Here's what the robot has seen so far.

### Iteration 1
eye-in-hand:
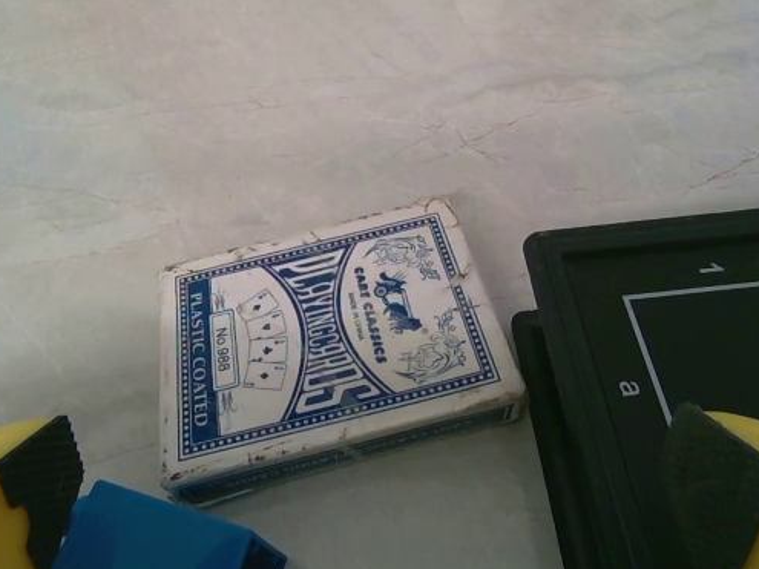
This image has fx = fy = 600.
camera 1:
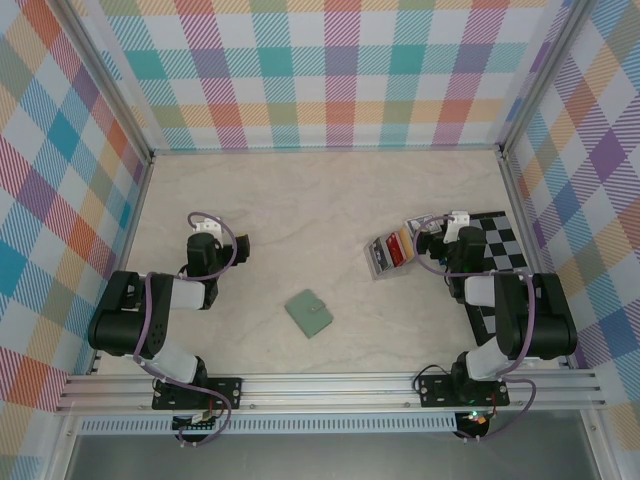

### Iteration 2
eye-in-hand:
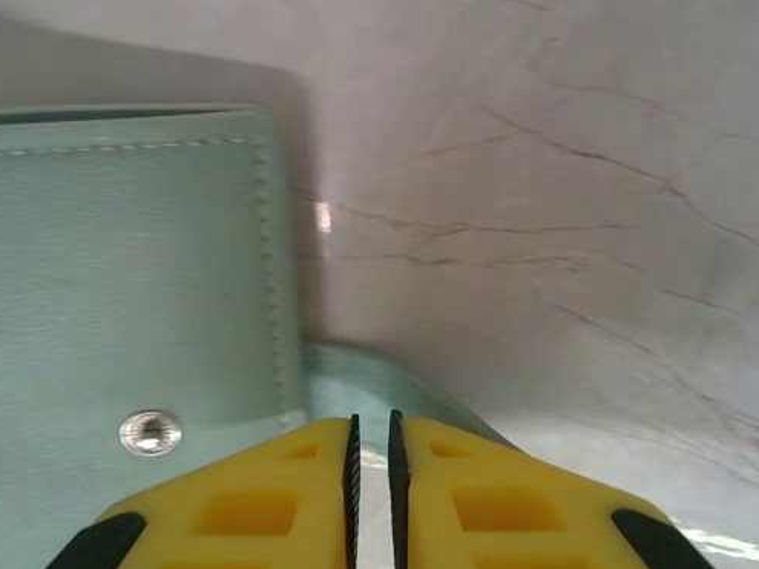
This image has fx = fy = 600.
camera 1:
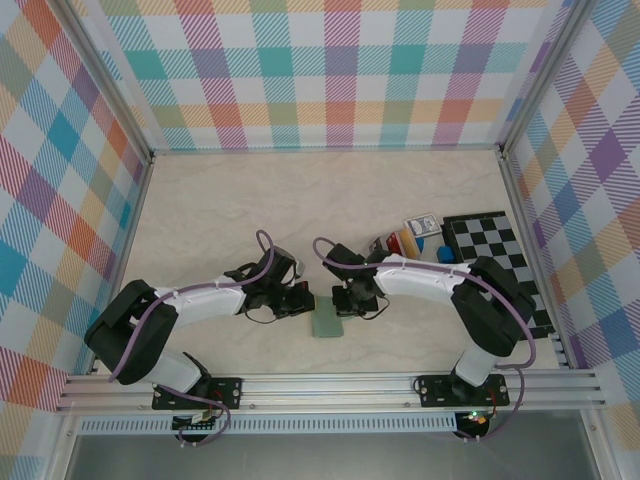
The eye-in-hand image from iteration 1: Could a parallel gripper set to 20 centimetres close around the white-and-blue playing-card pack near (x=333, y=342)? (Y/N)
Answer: Y
